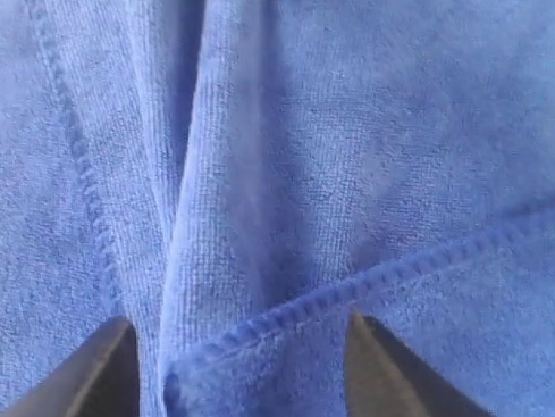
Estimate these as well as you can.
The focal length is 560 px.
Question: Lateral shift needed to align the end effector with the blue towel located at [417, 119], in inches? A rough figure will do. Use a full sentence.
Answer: Compared with the fingertips, the blue towel located at [417, 119] sits off to the side by 2 inches to the right.

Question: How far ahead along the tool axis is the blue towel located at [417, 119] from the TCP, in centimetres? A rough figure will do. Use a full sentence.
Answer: Ignoring sideways offset, the blue towel located at [417, 119] is ahead of the fingertips along the gripper's pointing direction by 6 centimetres.

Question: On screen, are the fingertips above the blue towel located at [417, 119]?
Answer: No.

